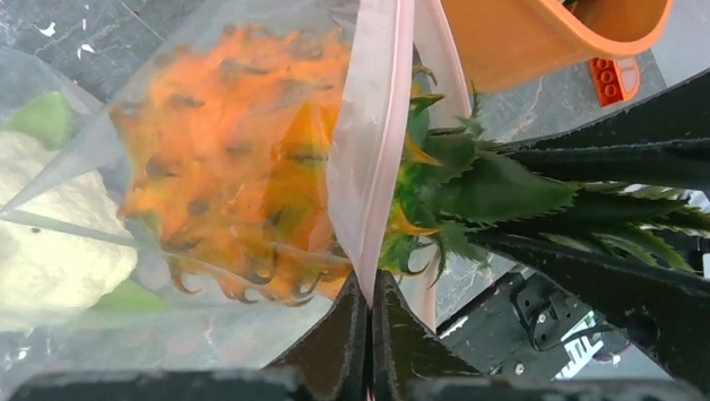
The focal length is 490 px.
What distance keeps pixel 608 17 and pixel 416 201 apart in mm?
352

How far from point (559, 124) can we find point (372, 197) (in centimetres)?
47.3

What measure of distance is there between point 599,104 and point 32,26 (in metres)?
0.55

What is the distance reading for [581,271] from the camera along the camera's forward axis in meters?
0.12

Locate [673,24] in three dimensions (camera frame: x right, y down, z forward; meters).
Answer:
(0.398, -0.221, 0.597)

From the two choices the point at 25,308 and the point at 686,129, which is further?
the point at 25,308

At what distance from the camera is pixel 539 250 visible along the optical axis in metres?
0.13

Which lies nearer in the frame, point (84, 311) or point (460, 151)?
point (460, 151)

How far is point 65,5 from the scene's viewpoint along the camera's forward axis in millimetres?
356

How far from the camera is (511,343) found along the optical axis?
1.530 feet

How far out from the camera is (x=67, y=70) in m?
0.35

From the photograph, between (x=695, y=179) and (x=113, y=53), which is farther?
(x=113, y=53)

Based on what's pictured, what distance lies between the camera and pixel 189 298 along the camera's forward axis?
0.34m

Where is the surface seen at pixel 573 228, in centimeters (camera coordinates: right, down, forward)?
(6.7, 0.9, 14.5)

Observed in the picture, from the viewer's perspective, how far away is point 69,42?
1.163 feet

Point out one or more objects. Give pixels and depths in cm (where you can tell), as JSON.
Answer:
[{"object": "clear zip-top bag", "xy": [61, 96]}, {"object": "red brick", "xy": [614, 77], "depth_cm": 53.7}]

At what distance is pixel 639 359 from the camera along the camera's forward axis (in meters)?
0.53

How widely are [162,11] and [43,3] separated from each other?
0.250 feet
